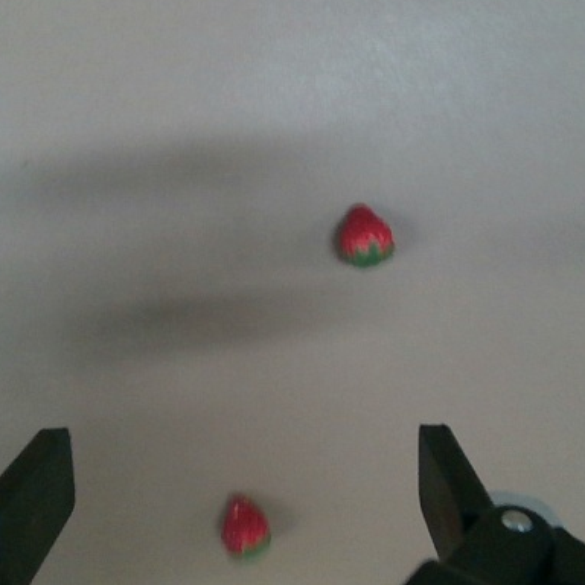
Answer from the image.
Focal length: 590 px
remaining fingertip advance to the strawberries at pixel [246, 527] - 20.1 centimeters
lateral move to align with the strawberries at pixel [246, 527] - 1.3 centimeters to the left
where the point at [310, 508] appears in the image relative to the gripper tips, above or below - below
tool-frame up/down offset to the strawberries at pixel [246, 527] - 16.3 centimeters down
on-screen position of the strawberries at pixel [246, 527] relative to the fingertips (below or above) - below
